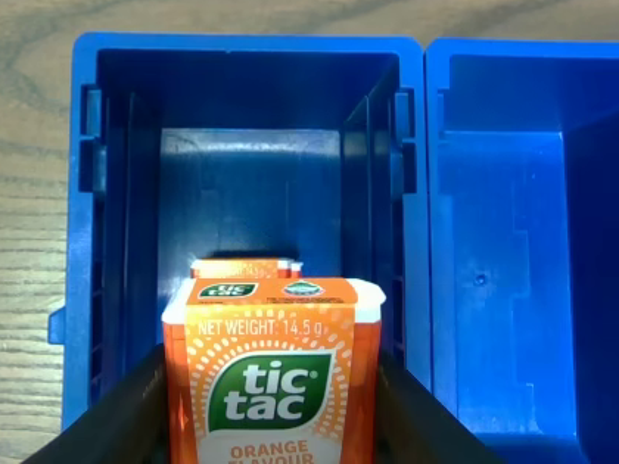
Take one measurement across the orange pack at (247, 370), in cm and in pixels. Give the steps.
True span ≈ 3.3 cm
Edge pixels: (168, 370), (375, 370)
Span in the image = 375 - 168 = 207 px
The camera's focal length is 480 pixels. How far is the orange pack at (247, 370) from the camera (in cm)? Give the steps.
Depth = focal length × true span / span in the image = 480 × 3.3 / 207 = 7.7 cm
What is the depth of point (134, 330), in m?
0.172
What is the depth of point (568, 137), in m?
0.212
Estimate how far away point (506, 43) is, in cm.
13.8
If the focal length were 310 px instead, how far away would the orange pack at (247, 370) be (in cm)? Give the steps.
Depth = focal length × true span / span in the image = 310 × 3.3 / 207 = 4.9 cm
